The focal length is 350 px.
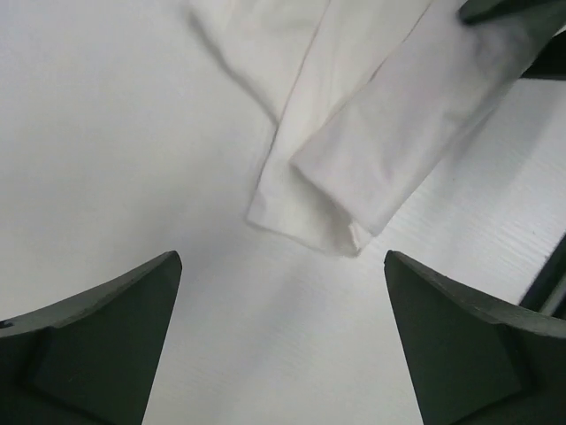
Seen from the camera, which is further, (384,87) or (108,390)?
(384,87)

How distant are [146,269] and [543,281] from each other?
302mm

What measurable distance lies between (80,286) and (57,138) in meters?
0.108

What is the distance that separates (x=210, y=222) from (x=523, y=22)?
0.804 ft

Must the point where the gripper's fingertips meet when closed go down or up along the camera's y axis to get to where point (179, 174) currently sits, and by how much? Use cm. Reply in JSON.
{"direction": "up", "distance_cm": 4.9}

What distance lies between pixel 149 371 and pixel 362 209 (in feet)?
0.510

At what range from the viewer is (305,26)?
0.822 feet

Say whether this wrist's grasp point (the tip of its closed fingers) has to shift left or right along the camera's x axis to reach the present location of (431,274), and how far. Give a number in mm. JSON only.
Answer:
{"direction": "right", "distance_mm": 50}

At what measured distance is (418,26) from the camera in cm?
24.8

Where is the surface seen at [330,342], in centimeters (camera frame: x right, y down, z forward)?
(3.5, 9.5, 27.2)

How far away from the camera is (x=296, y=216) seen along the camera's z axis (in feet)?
0.858

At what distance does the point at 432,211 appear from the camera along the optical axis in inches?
10.61

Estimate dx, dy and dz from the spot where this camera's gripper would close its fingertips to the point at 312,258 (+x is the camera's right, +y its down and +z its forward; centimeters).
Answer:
(2.3, 1.2, 11.6)

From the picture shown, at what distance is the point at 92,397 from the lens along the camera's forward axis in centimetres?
8.5

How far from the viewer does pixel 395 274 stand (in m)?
0.140

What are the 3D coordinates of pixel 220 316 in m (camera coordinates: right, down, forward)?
(-0.048, 0.073, 0.265)

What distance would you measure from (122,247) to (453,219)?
9.84 inches

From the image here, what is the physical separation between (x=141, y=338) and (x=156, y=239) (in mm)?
155

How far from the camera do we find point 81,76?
9.74 inches

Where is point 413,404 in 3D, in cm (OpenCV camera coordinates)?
(10.3, 14.7, 27.9)

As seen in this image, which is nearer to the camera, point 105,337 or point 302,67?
point 105,337

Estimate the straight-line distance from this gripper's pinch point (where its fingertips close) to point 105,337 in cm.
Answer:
7.5

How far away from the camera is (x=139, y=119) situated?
0.826 feet

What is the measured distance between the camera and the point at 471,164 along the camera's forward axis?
267 mm

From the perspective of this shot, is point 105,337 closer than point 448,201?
Yes
